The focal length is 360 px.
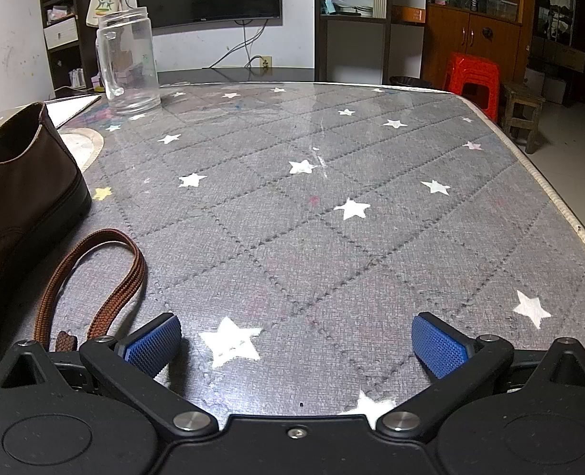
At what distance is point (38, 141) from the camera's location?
0.570 ft

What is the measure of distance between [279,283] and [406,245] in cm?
8.0

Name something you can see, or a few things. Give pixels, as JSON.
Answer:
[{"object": "brown lace", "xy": [128, 286]}]

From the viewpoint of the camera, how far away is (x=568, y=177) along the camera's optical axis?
167.7 centimetres

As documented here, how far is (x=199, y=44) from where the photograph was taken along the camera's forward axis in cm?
211.9

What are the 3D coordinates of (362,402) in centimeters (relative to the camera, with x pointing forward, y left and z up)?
(12.8, -2.7, -6.6)

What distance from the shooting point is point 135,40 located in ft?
1.205

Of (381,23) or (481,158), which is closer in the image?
(481,158)

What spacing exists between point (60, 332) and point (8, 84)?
252.1cm

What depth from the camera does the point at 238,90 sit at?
46.6 centimetres

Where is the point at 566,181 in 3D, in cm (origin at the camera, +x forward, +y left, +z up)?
(163.3, -163.2, 32.6)

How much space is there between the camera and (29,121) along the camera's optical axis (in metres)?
0.190

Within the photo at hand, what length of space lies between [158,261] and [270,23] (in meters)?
2.257

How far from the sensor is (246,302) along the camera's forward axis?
17.1cm

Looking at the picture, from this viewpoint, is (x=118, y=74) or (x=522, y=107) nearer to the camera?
(x=118, y=74)

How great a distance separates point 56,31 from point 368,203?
2.699 m

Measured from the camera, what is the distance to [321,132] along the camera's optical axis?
0.338 metres
